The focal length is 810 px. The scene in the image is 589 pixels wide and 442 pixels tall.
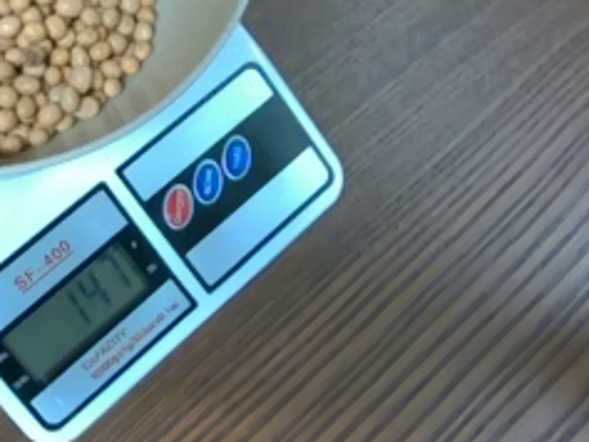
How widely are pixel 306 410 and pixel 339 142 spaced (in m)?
0.106

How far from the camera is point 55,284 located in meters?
0.260

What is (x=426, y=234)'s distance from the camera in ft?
1.123

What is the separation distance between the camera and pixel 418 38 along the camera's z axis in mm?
353

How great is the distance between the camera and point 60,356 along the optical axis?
0.260 meters

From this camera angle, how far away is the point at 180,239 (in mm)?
283

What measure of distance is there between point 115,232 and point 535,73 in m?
0.205

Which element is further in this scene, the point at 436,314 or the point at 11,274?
the point at 436,314

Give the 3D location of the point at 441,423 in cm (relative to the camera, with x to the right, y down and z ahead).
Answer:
(5.6, 8.0, 33.4)

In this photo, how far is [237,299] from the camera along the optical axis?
30.6 cm

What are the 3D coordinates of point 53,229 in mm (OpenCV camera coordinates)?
(-80, 3, 260)

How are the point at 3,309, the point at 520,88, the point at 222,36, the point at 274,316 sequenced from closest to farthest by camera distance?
the point at 222,36 → the point at 3,309 → the point at 274,316 → the point at 520,88

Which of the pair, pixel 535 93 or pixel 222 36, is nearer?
pixel 222 36

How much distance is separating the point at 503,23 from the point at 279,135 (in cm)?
12.9

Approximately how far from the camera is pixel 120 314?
27.1cm

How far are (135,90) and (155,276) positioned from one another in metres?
0.079

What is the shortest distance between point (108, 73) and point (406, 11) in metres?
0.160

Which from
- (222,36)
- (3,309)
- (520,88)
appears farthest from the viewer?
(520,88)

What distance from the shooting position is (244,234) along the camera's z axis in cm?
29.5

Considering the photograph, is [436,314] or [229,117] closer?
[229,117]

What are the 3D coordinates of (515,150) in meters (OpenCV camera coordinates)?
(0.091, -0.030, 0.365)

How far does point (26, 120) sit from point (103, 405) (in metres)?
0.102

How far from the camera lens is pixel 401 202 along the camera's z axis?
0.340 metres
